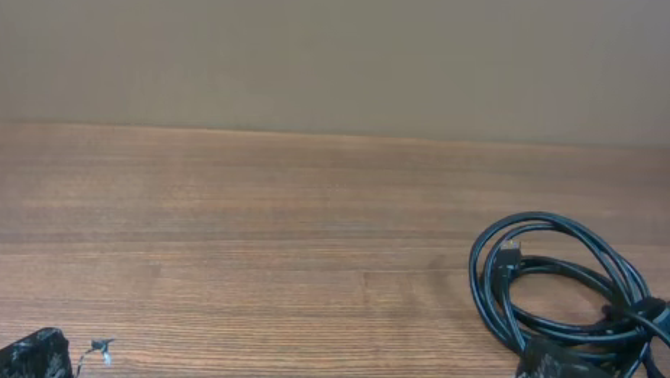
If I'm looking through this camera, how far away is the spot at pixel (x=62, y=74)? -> 56.1 cm
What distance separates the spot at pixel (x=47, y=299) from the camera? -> 32.4 cm
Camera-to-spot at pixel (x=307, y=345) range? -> 31.7 cm
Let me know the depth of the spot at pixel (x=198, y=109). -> 60.4 cm
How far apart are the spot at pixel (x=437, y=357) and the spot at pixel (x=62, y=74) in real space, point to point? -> 53.9 cm
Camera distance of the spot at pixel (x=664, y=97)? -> 66.0 cm
